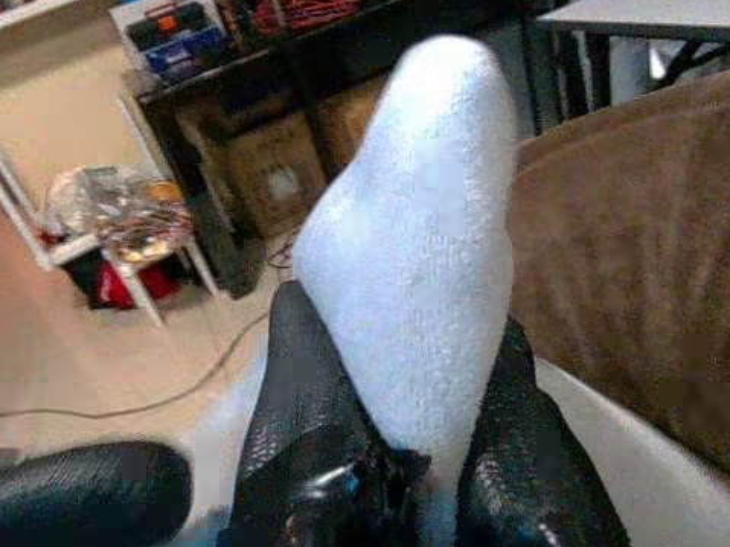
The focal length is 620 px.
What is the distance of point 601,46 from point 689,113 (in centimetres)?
41.3

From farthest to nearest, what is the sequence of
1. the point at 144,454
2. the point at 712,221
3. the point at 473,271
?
the point at 712,221
the point at 144,454
the point at 473,271

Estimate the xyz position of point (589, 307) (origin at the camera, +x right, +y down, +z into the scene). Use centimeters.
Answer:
(23.5, 3.5, 65.8)

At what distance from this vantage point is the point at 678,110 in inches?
23.80

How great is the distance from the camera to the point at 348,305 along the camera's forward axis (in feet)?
0.228

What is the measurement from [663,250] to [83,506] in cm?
60.8

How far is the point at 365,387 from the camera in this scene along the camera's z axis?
65 millimetres

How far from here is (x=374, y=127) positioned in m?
0.071

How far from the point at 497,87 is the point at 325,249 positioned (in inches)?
1.07

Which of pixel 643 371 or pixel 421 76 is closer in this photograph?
pixel 421 76

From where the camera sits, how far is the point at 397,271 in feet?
0.211

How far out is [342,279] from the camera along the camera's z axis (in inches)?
2.80

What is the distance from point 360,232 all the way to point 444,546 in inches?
1.33

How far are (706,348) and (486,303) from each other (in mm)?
611

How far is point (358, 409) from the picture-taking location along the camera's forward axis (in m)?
0.064

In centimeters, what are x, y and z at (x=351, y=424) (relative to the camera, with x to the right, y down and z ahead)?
(-0.1, 1.5, 6.1)

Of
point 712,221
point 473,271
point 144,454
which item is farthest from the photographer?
point 712,221

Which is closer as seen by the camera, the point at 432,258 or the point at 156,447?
the point at 432,258

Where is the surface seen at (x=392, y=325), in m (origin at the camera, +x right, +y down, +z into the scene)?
(0.003, 0.005, 0.064)

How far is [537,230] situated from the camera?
0.658 m

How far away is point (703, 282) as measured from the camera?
1.897ft

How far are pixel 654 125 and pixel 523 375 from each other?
24.56 inches

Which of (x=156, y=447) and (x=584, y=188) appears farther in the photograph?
(x=584, y=188)
